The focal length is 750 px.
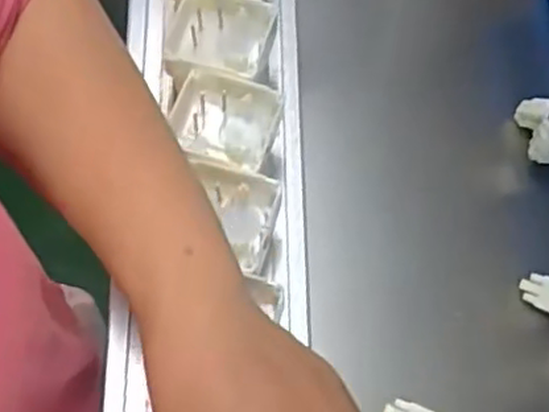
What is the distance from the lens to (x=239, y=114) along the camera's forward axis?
0.404 metres

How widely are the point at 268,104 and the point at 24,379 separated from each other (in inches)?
7.33

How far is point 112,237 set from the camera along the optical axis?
0.303 m

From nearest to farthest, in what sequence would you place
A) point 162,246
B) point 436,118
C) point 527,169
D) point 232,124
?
1. point 162,246
2. point 232,124
3. point 527,169
4. point 436,118

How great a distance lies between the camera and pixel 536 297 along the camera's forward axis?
51.5 centimetres

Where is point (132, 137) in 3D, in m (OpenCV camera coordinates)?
(-0.061, -0.029, 0.316)

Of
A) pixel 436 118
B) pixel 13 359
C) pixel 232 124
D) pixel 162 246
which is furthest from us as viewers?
pixel 436 118

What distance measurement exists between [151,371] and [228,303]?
0.040m

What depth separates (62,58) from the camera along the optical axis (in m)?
0.312

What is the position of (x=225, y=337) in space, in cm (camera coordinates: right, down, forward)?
(-1.9, 5.1, 29.0)

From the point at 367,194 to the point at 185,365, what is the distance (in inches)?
37.80

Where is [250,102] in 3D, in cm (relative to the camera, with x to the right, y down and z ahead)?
(-1.3, -5.6, 39.9)

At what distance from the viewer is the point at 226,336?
290 millimetres

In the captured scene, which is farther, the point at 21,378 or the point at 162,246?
the point at 162,246

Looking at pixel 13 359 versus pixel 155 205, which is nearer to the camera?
pixel 13 359

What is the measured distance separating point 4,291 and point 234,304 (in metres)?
0.089

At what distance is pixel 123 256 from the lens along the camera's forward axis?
30.1 cm

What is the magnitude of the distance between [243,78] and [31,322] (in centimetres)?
17.4

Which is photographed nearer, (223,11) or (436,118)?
(223,11)

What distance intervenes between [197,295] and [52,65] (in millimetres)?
113

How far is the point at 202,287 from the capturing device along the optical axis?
29.6 centimetres

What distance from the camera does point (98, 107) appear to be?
0.311m

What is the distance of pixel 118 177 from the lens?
30.4 centimetres
